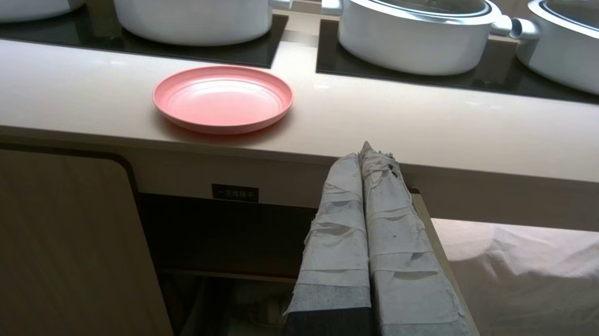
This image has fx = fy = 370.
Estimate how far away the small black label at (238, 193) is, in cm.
52.7
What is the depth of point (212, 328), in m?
0.96
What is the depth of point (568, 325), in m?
0.86
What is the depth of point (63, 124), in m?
0.46
